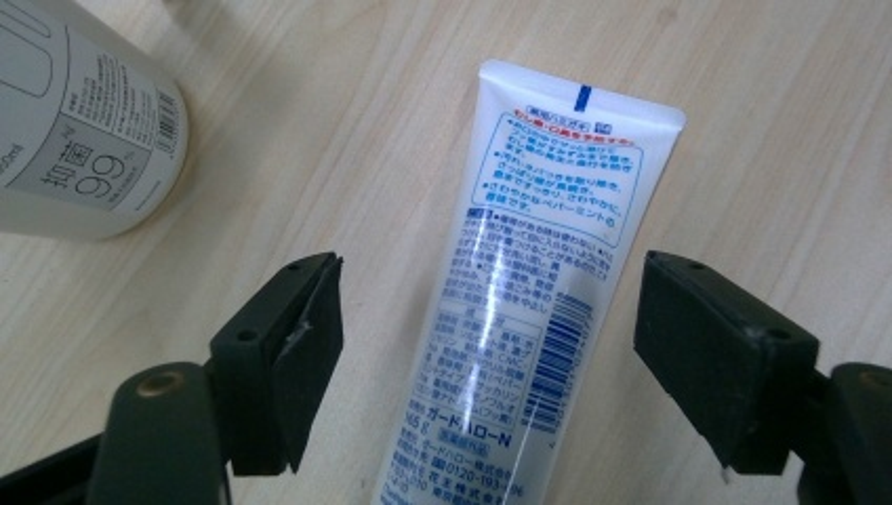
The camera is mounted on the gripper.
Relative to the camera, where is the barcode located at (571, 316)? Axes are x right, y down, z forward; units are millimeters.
(30, 16, 109)
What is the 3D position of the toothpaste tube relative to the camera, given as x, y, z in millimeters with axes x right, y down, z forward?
(36, -31, 131)
